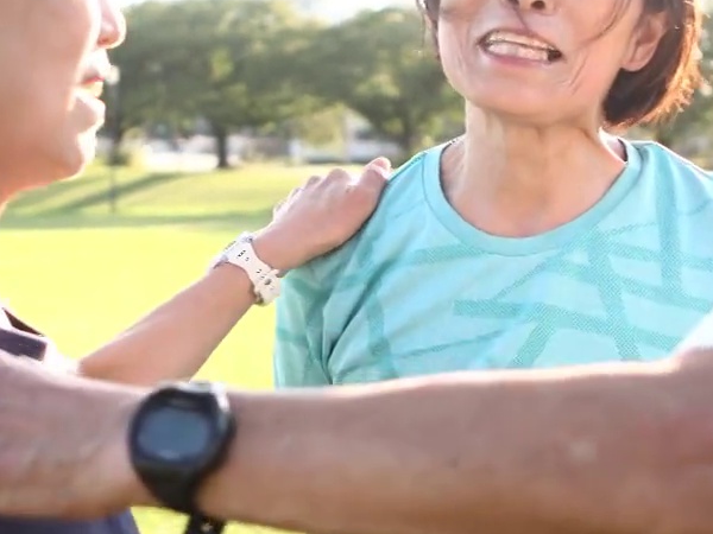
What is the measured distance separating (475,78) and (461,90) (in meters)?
0.09

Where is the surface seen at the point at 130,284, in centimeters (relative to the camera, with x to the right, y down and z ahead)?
(-286, 22, 1876)

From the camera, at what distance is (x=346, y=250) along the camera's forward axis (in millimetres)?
2769

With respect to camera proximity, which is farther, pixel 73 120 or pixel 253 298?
pixel 253 298

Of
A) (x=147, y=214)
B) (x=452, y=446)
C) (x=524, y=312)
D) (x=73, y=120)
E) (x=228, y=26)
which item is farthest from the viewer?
(x=228, y=26)

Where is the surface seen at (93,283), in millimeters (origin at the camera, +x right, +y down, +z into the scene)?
(-3384, 208, 19025)

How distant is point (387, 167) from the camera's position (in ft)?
9.42

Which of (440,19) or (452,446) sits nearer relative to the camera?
(452,446)

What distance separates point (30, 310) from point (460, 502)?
14.7 m

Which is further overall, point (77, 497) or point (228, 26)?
point (228, 26)

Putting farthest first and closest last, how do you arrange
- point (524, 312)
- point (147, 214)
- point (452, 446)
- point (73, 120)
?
point (147, 214)
point (524, 312)
point (73, 120)
point (452, 446)

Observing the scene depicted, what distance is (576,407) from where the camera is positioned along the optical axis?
1.27 metres

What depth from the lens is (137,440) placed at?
52.9 inches

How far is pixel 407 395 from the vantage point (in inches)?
51.4

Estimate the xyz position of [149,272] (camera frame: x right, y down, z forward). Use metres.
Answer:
(-2.88, 0.08, 20.59)

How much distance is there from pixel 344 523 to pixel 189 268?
19769mm

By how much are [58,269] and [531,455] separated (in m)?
20.5

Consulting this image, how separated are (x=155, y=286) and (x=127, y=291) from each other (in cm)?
68

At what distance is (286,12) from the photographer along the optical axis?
65.7m

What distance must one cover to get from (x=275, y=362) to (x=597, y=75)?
806 mm

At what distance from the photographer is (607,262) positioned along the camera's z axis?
259 cm

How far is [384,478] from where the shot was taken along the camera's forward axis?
1.27m

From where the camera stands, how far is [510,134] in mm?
2672
